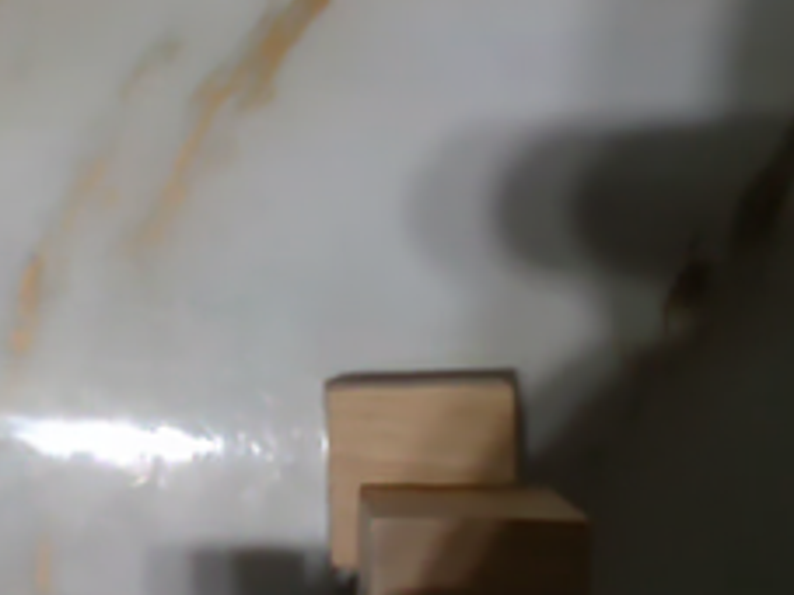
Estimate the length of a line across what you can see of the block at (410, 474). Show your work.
Physical size: about 2.9 cm
Endpoints: (330, 474), (515, 474)
Apparent size = 515 - 330 = 185 px
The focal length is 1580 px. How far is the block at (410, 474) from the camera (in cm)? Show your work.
Distance = focal length * physical size / apparent size = 1580 * 2.9 / 185 = 24.8 cm
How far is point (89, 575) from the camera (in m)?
0.287
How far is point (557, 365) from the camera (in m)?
0.281
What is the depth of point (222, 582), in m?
0.285
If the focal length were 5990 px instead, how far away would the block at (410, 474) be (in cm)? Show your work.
Distance = focal length * physical size / apparent size = 5990 * 2.9 / 185 = 93.9 cm
